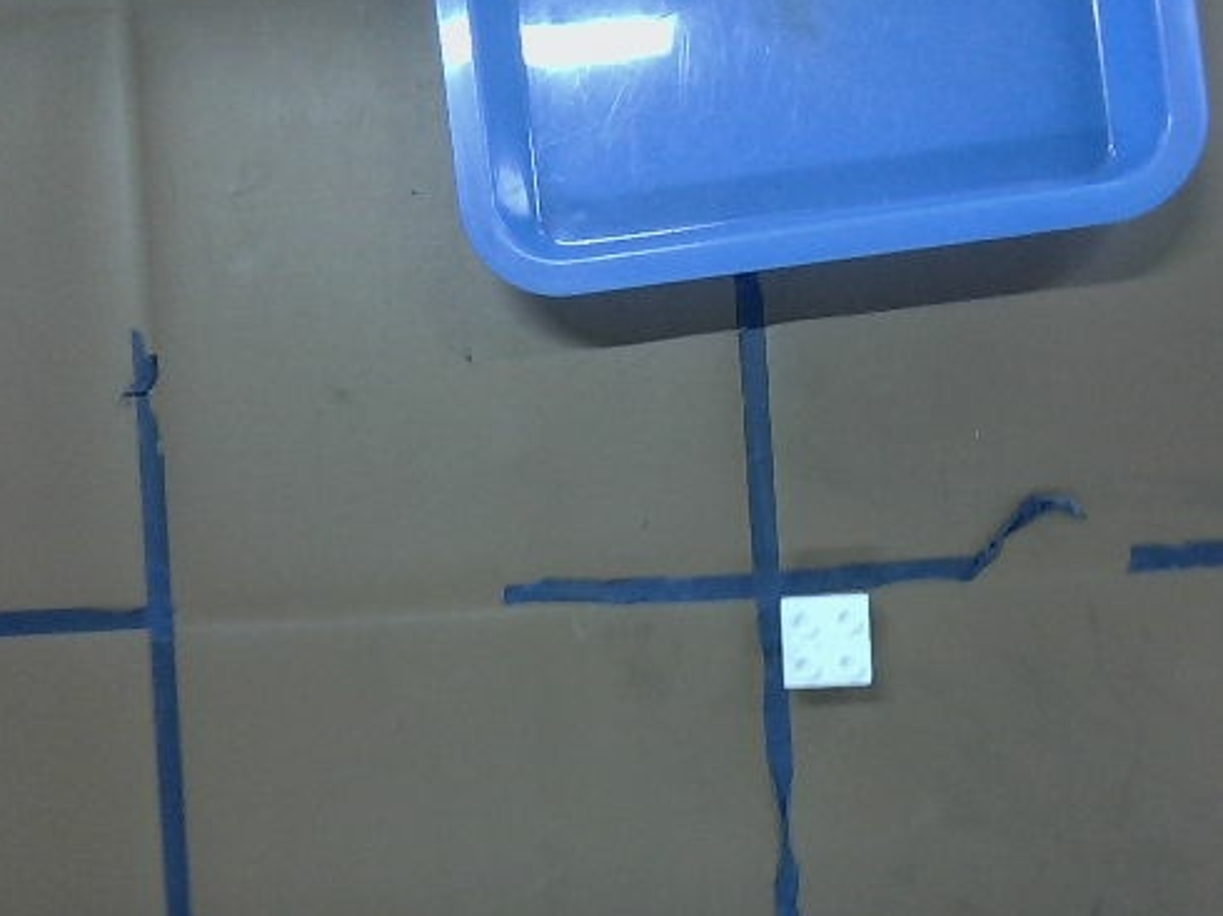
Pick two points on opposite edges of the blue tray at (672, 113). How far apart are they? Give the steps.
Real size ≈ 26.4 cm
Edge pixels: (450, 119), (1204, 119)
Size in pixels = 1204 − 450 = 754 px
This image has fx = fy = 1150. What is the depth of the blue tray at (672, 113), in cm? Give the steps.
Distance from the camera = focal length × real size / size in pixels = 1150 × 26.4 / 754 = 40.3 cm
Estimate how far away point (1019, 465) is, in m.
0.432
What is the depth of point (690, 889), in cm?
44.1
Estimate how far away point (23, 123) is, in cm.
45.9
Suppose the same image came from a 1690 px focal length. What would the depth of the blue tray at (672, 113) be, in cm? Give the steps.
Distance from the camera = focal length × real size / size in pixels = 1690 × 26.4 / 754 = 59.2 cm
